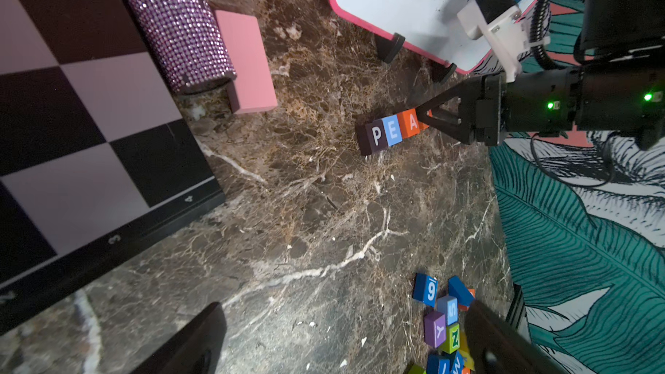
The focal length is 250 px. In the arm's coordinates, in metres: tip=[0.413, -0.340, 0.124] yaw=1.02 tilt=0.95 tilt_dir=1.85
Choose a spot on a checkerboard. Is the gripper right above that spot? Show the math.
Checkerboard: at (75, 114)
Going straight down, the gripper lands at: (242, 274)
Gap right in the image ≈ -0.085 m
Gap up in the image ≈ 0.074 m
Image right, in the arm's axes = (cos(yaw), sin(yaw)) = (cos(1.02), sin(1.02)) = (0.523, 0.852)
Image up, in the arm's axes = (-sin(yaw), cos(yaw)) = (-0.852, 0.523)
Move = gap right · image right + gap up · image up = -0.085 · (0.523, 0.852) + 0.074 · (-0.852, 0.523) = (-0.108, -0.034) m
Target = tip + move = (0.413, -0.340) + (-0.108, -0.034) = (0.305, -0.374) m
Length of the move = √((-0.108)² + (-0.034)²) = 0.113 m
Lined up (within 0.02 m)? 0.113 ≥ 0.02, so no
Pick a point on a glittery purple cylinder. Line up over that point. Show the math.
Glittery purple cylinder: at (178, 28)
Going straight down, the gripper lands at: (242, 274)
Gap right in the image ≈ -0.055 m
Gap up in the image ≈ 0.124 m
Image right, in the arm's axes = (cos(yaw), sin(yaw)) = (cos(1.02), sin(1.02)) = (0.523, 0.852)
Image up, in the arm's axes = (-sin(yaw), cos(yaw)) = (-0.852, 0.523)
Move = gap right · image right + gap up · image up = -0.055 · (0.523, 0.852) + 0.124 · (-0.852, 0.523) = (-0.134, 0.018) m
Target = tip + move = (0.413, -0.340) + (-0.134, 0.018) = (0.279, -0.322) m
Length of the move = √((-0.134)² + 0.018²) = 0.135 m
Lined up before moving (within 0.02 m)? 0.135 ≥ 0.02, so no
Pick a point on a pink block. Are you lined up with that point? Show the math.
Pink block: at (248, 62)
Going straight down, the gripper lands at: (242, 274)
Gap right in the image ≈ -0.013 m (measured parallel to the ground, though from here the point appears right of the landing spot)
Gap up in the image ≈ 0.134 m
Image right, in the arm's axes = (cos(yaw), sin(yaw)) = (cos(1.02), sin(1.02)) = (0.523, 0.852)
Image up, in the arm's axes = (-sin(yaw), cos(yaw)) = (-0.852, 0.523)
Move = gap right · image right + gap up · image up = -0.013 · (0.523, 0.852) + 0.134 · (-0.852, 0.523) = (-0.121, 0.059) m
Target = tip + move = (0.413, -0.340) + (-0.121, 0.059) = (0.292, -0.281) m
Length of the move = √((-0.121)² + 0.059²) = 0.135 m
Lined up (within 0.02 m)? 0.135 ≥ 0.02, so no
